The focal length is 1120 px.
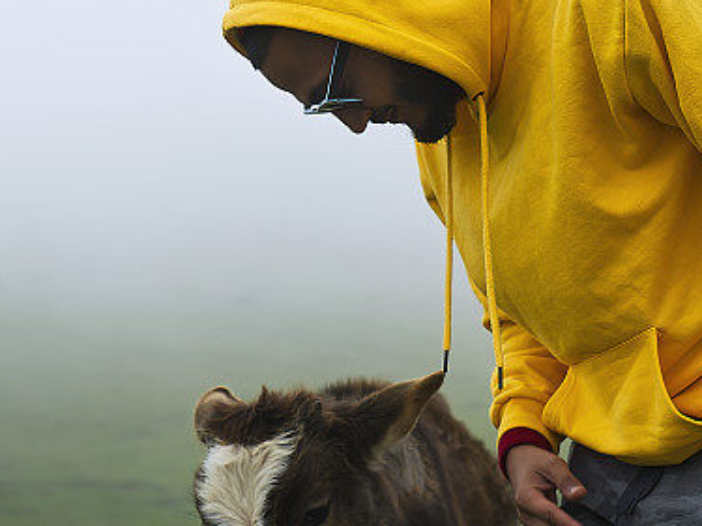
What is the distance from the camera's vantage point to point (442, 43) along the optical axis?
78.7 inches

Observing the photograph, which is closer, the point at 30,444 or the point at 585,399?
the point at 585,399

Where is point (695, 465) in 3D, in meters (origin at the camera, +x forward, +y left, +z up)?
(2.00, -0.62, -0.37)

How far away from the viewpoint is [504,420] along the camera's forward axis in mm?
2370

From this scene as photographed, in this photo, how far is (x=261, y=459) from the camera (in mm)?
2840

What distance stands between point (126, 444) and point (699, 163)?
1903 cm

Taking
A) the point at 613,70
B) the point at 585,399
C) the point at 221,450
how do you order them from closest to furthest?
the point at 613,70 → the point at 585,399 → the point at 221,450

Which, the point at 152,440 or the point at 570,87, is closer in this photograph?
the point at 570,87

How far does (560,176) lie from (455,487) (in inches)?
84.3

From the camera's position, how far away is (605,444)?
2.07 m

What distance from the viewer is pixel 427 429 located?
3.84 metres

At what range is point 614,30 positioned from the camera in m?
1.83

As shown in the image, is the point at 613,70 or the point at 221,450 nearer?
the point at 613,70

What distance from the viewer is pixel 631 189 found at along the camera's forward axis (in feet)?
6.41

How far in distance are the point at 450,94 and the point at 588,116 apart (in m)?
0.32

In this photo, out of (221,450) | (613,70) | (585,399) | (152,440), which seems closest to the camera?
(613,70)

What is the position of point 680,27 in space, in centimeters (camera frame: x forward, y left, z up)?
(177, -52, 37)

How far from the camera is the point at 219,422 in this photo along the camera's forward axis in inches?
119

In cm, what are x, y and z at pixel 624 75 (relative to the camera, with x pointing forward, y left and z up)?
(185, -45, 31)

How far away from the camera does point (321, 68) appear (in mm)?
2157

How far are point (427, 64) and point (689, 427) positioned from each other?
0.78 metres

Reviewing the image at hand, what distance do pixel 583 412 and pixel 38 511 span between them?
53.8ft

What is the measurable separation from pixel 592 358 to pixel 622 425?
152 millimetres
